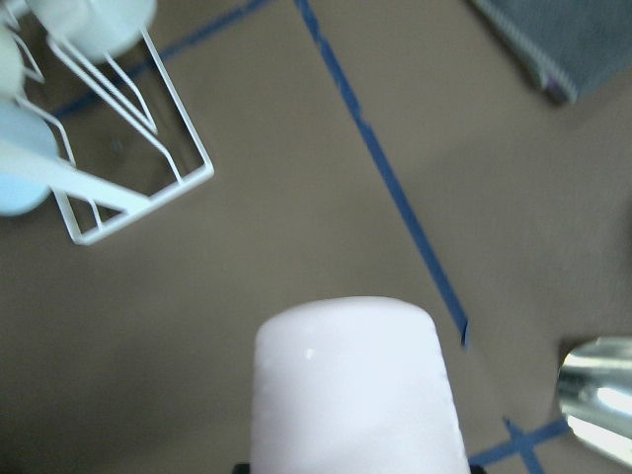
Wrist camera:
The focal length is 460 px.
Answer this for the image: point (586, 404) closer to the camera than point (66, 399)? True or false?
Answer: true
